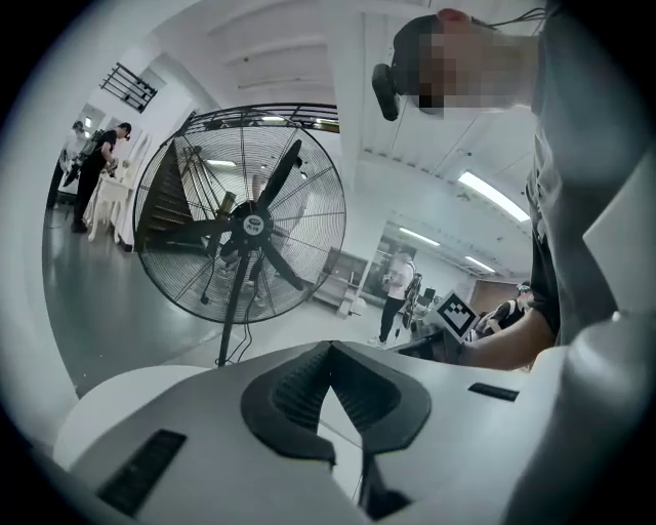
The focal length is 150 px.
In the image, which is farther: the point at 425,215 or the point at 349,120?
the point at 425,215

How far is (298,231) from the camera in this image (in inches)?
22.84

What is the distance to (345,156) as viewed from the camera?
82.59 inches

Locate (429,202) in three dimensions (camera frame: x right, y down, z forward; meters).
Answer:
(1.985, -1.169, 2.533)

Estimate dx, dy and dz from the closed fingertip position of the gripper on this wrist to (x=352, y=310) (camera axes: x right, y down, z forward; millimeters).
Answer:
(554, 995, 3207)

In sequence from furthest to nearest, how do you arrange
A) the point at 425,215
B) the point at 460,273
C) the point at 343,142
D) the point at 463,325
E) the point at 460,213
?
the point at 460,273, the point at 425,215, the point at 460,213, the point at 343,142, the point at 463,325

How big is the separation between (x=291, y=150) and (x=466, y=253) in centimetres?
505.4

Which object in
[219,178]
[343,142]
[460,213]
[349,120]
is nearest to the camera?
[219,178]

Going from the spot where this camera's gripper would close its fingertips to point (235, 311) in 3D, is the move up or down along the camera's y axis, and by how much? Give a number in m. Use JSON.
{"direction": "down", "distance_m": 0.155}

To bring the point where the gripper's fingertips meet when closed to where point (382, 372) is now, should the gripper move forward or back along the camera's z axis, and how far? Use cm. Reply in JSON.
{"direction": "back", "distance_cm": 4.7}

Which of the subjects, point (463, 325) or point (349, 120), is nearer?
point (463, 325)

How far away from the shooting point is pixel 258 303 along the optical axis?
0.614 meters

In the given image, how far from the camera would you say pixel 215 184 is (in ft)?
1.264

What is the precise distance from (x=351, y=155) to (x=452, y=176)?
5.284 ft

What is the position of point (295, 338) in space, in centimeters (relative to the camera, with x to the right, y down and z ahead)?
(-40.7, 99.5, 188.1)

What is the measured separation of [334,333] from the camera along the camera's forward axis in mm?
2374

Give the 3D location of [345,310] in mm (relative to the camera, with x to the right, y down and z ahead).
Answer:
(399, 983, 3121)

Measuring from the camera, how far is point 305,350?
3.60 inches

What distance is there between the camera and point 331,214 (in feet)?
2.034

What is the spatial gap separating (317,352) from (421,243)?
15.575ft

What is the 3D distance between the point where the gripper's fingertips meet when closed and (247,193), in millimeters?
514

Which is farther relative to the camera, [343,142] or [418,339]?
[343,142]

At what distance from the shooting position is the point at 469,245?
11.105 feet

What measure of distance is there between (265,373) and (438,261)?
510.9 centimetres

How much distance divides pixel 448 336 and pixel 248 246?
594mm

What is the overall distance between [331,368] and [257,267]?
1.867 feet

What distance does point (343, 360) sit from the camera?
0.087 m
